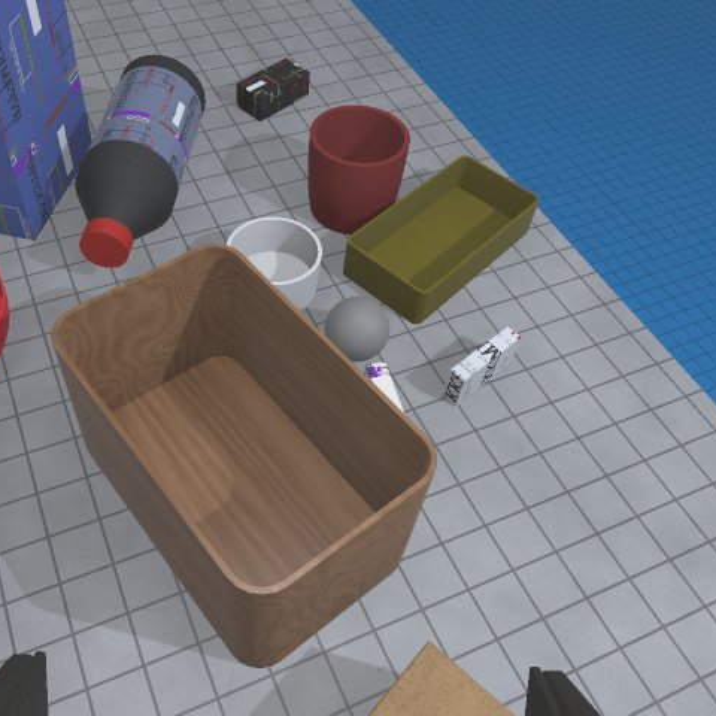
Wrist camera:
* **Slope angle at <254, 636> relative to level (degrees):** 90 degrees
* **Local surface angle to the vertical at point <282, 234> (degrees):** 2 degrees
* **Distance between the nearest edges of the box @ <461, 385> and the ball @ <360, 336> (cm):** 4.1cm
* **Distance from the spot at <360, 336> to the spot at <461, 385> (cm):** 6.3cm
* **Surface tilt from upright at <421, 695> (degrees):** 90 degrees
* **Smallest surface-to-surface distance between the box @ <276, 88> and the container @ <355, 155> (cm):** 8.5cm
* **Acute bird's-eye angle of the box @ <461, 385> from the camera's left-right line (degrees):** 44 degrees
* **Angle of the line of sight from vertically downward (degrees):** 38 degrees
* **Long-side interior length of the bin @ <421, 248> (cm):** 12.5cm
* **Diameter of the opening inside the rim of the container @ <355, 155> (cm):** 5.8cm
